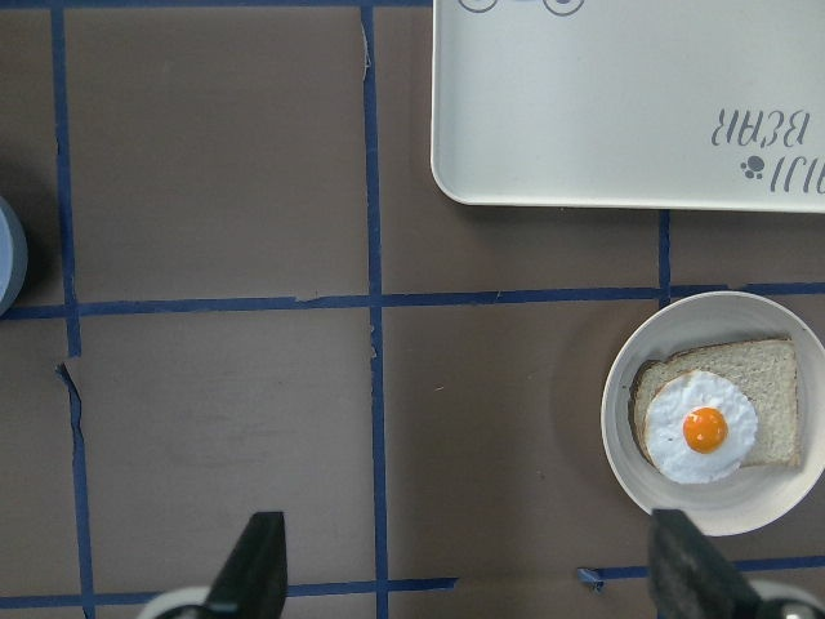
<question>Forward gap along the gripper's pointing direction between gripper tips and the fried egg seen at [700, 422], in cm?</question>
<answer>30.6 cm</answer>
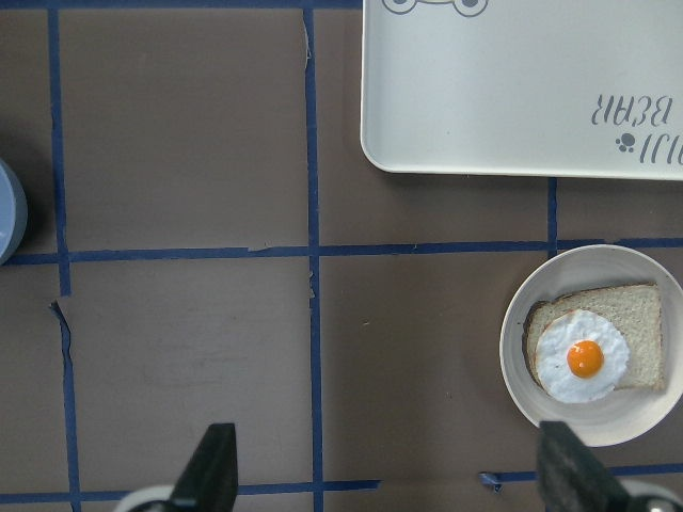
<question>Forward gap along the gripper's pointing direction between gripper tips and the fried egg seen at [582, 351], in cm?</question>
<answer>30.7 cm</answer>
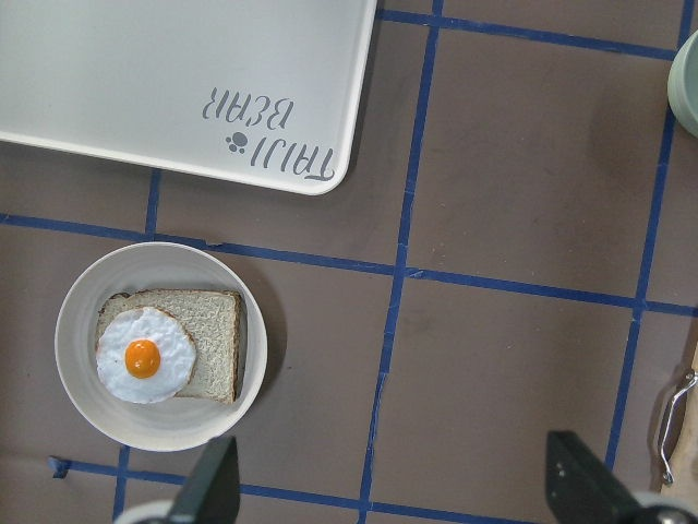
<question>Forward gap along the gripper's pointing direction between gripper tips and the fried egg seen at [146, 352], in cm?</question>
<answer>29.8 cm</answer>
